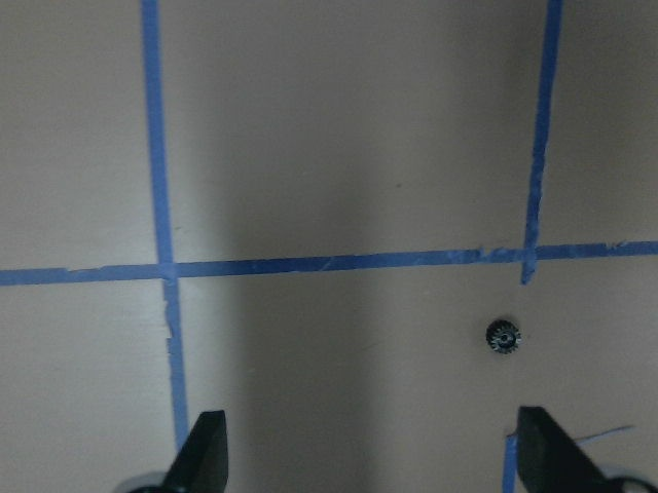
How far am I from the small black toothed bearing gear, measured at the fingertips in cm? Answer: 20.7 cm
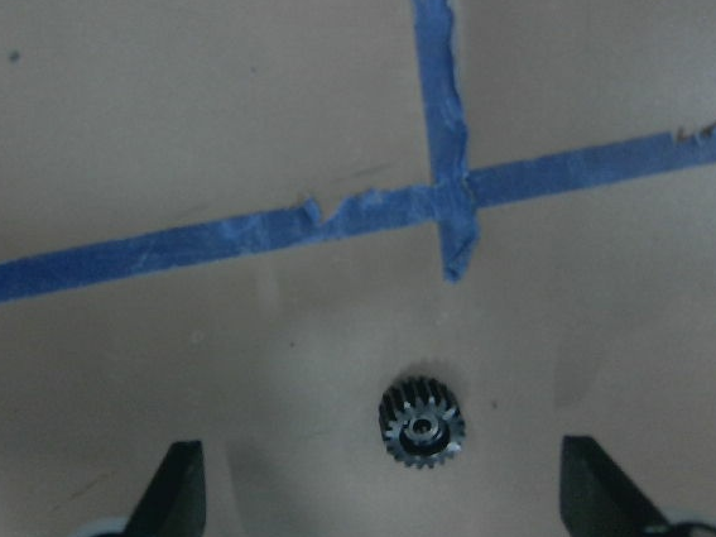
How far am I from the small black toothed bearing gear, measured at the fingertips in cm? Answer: 1.7 cm
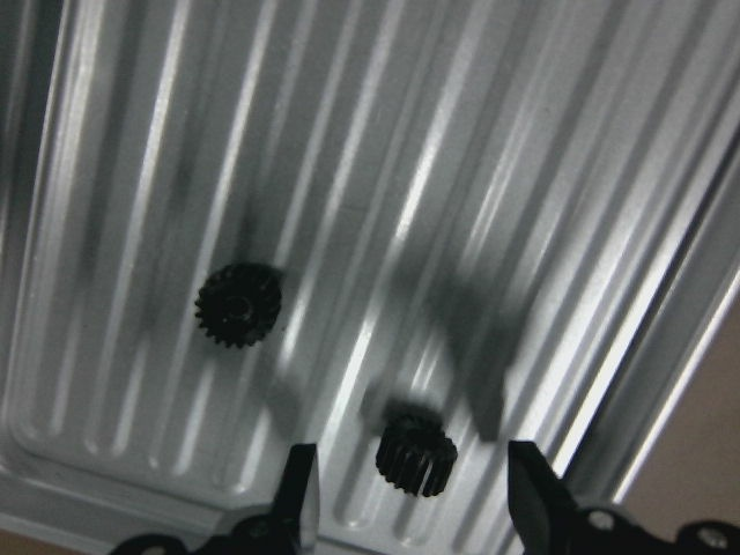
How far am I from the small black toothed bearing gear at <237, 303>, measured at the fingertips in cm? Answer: 7.3 cm
